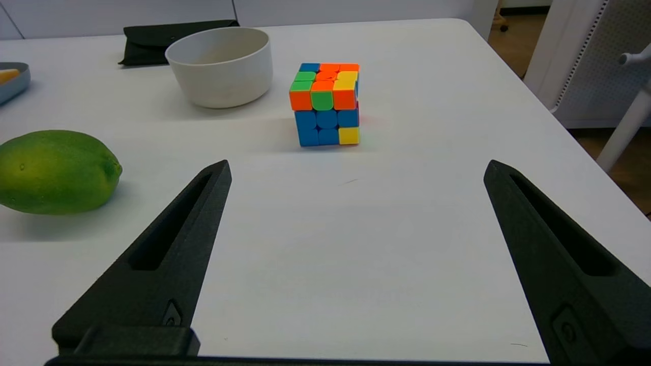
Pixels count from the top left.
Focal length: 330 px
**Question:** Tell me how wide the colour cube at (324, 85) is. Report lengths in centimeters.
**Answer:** Close to 5.8 cm.

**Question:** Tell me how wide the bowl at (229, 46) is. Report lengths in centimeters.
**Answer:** Close to 10.3 cm.

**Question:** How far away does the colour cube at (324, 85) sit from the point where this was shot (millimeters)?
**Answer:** I'd say 283 mm.

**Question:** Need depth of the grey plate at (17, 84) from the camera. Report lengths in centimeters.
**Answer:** Roughly 42.1 cm.

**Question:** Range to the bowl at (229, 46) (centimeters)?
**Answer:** 41.3 cm, roughly.

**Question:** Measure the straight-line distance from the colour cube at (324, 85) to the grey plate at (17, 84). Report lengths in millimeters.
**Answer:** About 420 mm, straight-line.

